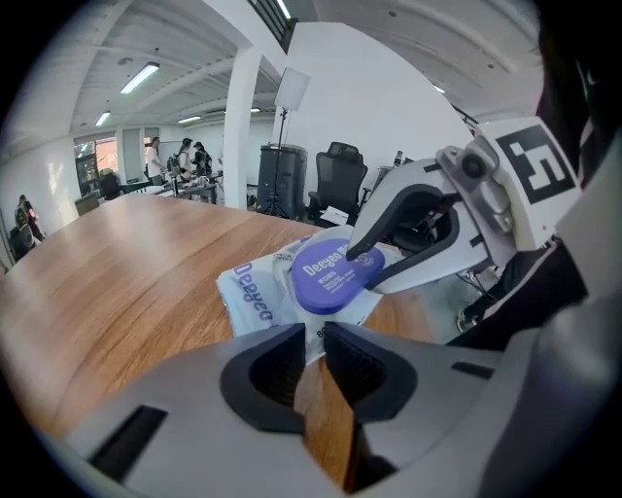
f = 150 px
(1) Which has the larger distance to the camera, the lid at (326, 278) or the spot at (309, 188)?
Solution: the spot at (309, 188)
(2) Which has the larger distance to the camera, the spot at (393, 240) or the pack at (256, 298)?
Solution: the spot at (393, 240)
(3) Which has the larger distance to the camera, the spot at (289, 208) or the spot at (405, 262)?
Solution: the spot at (289, 208)
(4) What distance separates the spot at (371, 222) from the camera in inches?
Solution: 4.3 inches
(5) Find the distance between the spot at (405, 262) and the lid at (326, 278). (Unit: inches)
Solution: 2.5 inches
